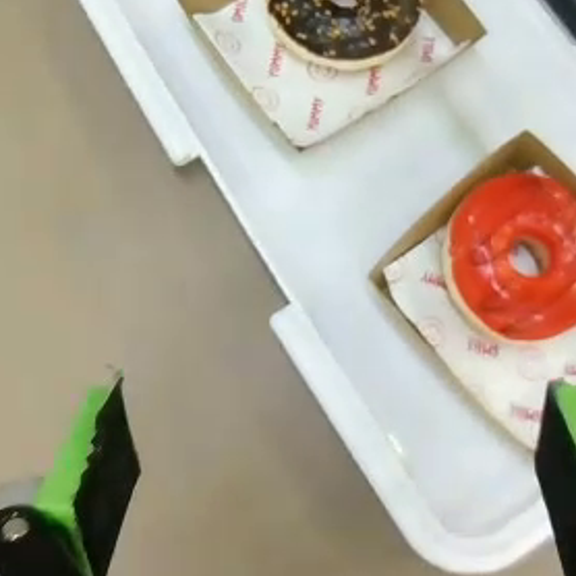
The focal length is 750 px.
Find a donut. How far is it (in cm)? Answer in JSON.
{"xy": [514, 210], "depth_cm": 39.6}
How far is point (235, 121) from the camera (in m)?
0.437
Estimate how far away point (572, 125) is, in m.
0.456
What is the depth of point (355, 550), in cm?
37.8
